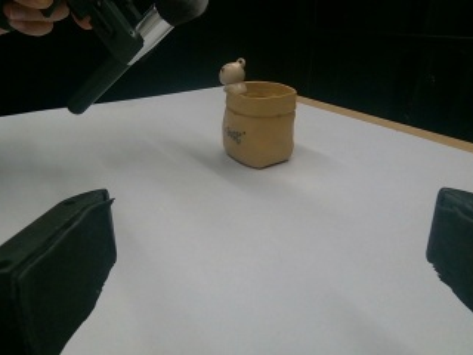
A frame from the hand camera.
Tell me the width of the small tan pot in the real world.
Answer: 2.9 inches
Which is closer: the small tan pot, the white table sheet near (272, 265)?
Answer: the white table sheet
